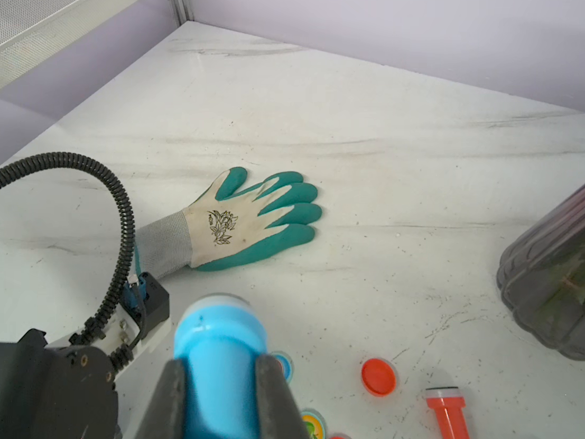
Judge whether the counter at <377, 194> lies more than 60 cm away from the camera. Answer yes or no.
No.
Judge whether the blue stamp at <219, 393> lies more than 6 cm away from the camera. Answer yes or no.
Yes.
Judge whether the green glove at <238, 221> lies more than 29 cm away from the camera. Answer yes or no.
Yes.
Judge whether pixel <291, 197> lies more than 100 cm away from the camera. Answer yes or no.
No.
Judge whether pixel <151, 39> lies more than 30 cm away from the camera. Answer yes or no.
Yes.
Judge whether pixel <273, 158> lies more than 72 cm away from the camera. Answer yes or no.
No.
Kindly provide the distance between the green glove at <238, 221> and the counter at <377, 194>. Roughly is fine. Reply in plain English.
Approximately 17 cm.
Tell me if pixel <339, 3> is beyond 30 cm from the camera. Answer yes or no.
Yes.
